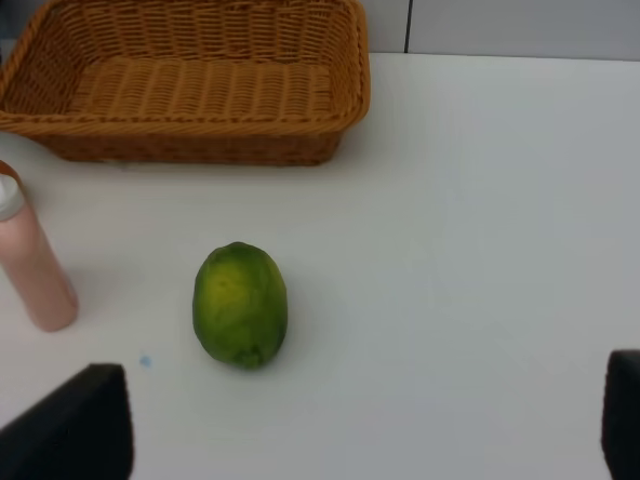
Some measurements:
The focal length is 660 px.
Should the end effector go left or right so it's aligned with the green lime? Use a full sentence.

From the hand's current position, the green lime is to the left.

how far is the green lime in front of gripper along the direction its pointing
(Unit: centimetres) A rough figure will do. Use a full sentence.

Ignoring sideways offset, the green lime is ahead of the fingertips along the approach axis by 24 centimeters.

